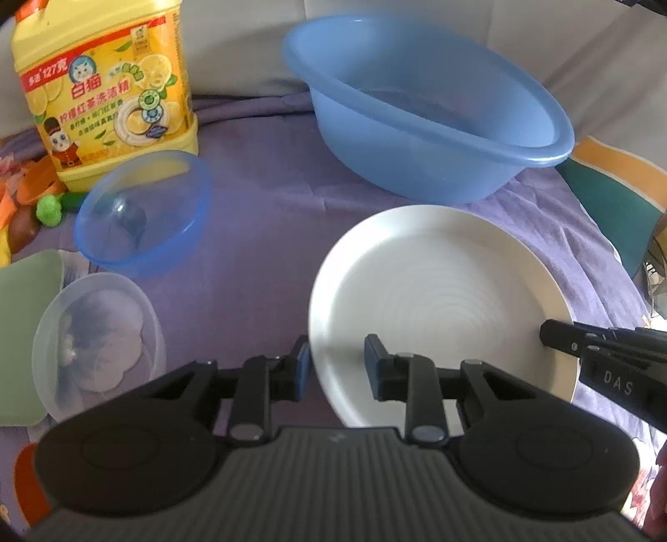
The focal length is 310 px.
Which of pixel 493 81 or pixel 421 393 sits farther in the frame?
pixel 493 81

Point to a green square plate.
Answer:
(21, 325)

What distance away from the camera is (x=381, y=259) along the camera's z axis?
190mm

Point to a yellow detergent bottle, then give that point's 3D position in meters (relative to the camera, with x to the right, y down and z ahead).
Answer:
[109, 84], at (-0.164, -0.132, 0.148)

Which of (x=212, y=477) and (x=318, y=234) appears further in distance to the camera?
(x=318, y=234)

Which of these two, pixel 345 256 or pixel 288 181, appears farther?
pixel 288 181

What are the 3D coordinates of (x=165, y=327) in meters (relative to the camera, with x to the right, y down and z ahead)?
(-0.105, 0.037, 0.168)

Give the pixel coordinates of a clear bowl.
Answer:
(96, 334)

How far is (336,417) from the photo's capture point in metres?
0.142

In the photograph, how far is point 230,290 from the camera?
18.7cm

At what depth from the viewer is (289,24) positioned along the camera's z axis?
0.872 ft

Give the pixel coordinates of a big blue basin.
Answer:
(417, 125)

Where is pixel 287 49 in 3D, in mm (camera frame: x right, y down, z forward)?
(-37, -165, 191)

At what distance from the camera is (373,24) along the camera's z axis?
266 millimetres

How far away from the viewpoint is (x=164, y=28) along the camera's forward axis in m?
0.140

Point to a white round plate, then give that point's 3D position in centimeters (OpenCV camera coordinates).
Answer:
[442, 300], at (6.6, 2.1, 18.4)

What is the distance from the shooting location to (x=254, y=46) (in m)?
0.267

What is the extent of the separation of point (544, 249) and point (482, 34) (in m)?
0.287

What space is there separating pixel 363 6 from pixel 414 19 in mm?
63

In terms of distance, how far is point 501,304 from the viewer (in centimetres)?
18.4

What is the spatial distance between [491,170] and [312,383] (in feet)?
0.587

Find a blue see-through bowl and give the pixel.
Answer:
(142, 213)

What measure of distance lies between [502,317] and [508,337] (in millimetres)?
15
